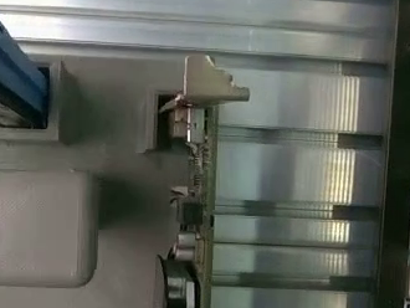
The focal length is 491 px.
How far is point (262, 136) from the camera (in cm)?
26.7
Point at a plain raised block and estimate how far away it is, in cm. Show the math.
Position in the image: (36, 227)
Edge pixels: (37, 286), (39, 171)
Span in the image = √((39 − 37)² + (286 − 171)²) = 115 px
Physical span ≈ 2.8 cm
Distance from the camera = focal length × physical span ÷ span in the image = 491 × 2.8 ÷ 115 = 12.0 cm
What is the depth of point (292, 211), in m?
0.269
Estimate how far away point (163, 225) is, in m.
0.262
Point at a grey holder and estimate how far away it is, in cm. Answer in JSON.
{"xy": [119, 153], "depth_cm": 26.0}
